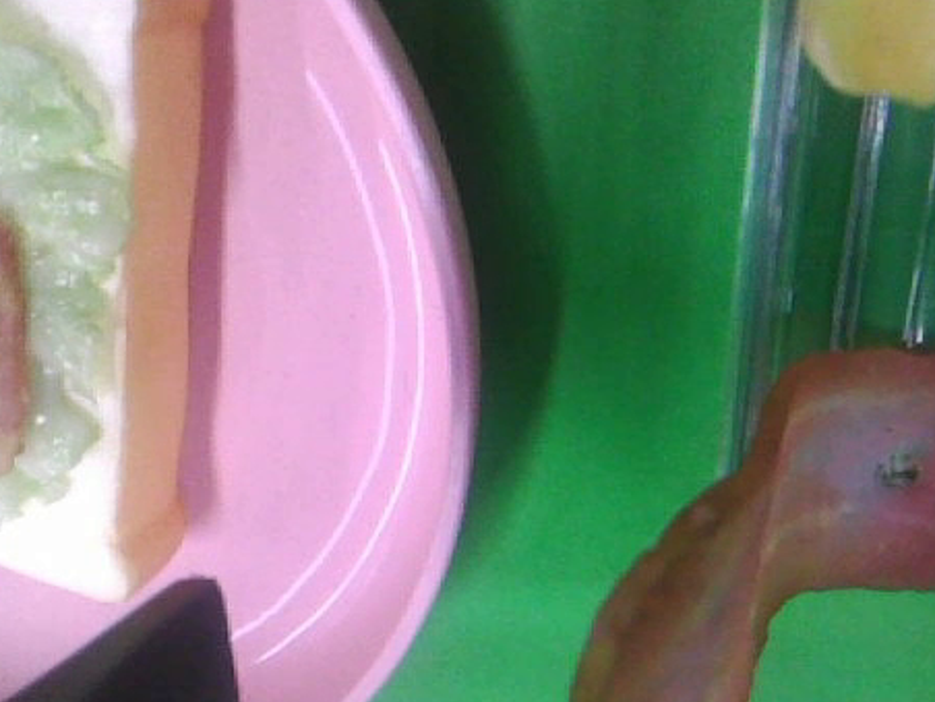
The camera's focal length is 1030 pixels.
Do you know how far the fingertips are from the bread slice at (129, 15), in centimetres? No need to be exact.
11 centimetres, roughly.
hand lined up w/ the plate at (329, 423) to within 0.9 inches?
no
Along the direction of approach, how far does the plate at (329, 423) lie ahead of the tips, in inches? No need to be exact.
Around 3 inches to go.
